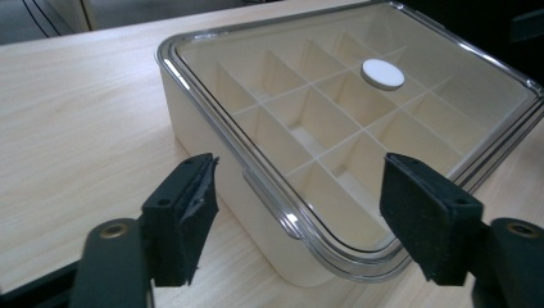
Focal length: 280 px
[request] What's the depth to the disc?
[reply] roughly 21.9 cm
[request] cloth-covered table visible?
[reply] nope
